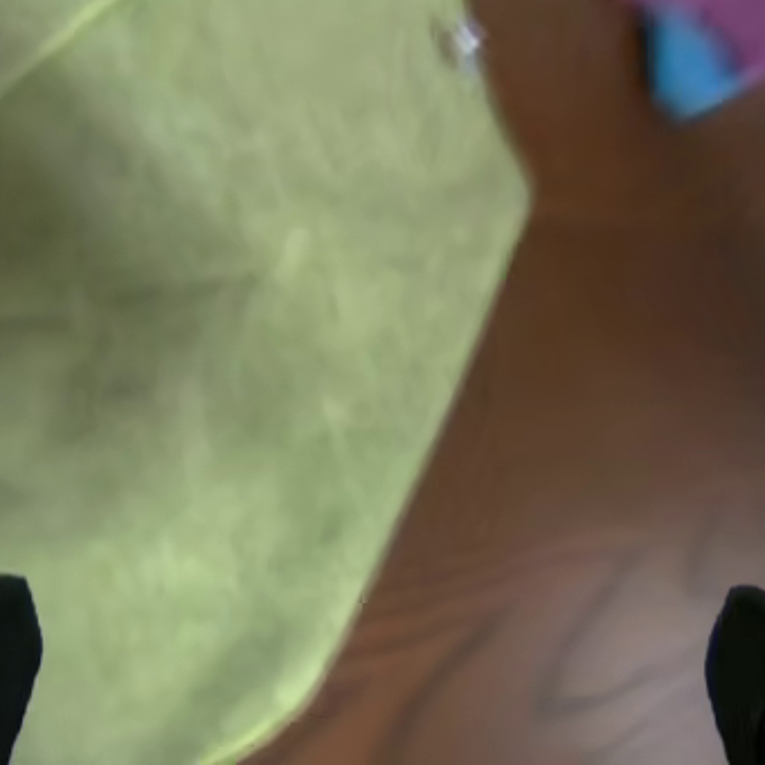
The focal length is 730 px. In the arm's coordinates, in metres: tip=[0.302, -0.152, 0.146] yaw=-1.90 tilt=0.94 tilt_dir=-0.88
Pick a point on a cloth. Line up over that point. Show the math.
Cloth: at (169, 187)
Where the gripper would land: (63, 601)
Offset right in the picture ≈ 0.016 m
Offset up in the picture ≈ 0.141 m
Picture right, in the arm's axes = (cos(yaw), sin(yaw)) = (cos(-1.90), sin(-1.90)) = (-0.323, -0.946)
Picture up, in the arm's axes = (-sin(yaw), cos(yaw)) = (0.946, -0.323)
Move = offset right × picture right + offset up × picture up = 0.016 × (-0.323, -0.946) + 0.141 × (0.946, -0.323) = (0.128, -0.061) m
Target = tip + move = (0.302, -0.152) + (0.128, -0.061) = (0.430, -0.213) m
Length of the move = √(0.128² + (-0.061)²) = 0.142 m
Lined up before moving (within 0.02 m)? 0.142 ≥ 0.02, so no
